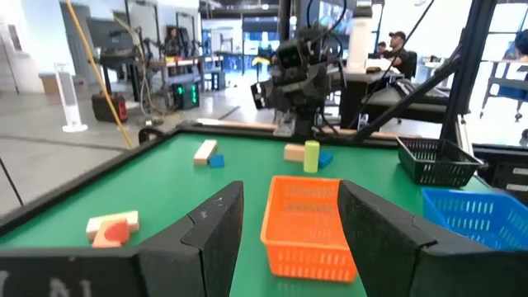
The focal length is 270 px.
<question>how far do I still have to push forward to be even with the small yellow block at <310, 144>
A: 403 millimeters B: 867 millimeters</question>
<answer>A</answer>
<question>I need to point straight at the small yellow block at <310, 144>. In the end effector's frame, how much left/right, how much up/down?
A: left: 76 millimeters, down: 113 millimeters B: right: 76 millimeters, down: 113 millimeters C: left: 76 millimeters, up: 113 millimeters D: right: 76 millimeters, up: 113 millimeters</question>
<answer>B</answer>
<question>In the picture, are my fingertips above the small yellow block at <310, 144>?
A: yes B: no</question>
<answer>B</answer>
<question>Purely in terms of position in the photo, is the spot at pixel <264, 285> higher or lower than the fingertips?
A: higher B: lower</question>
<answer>B</answer>
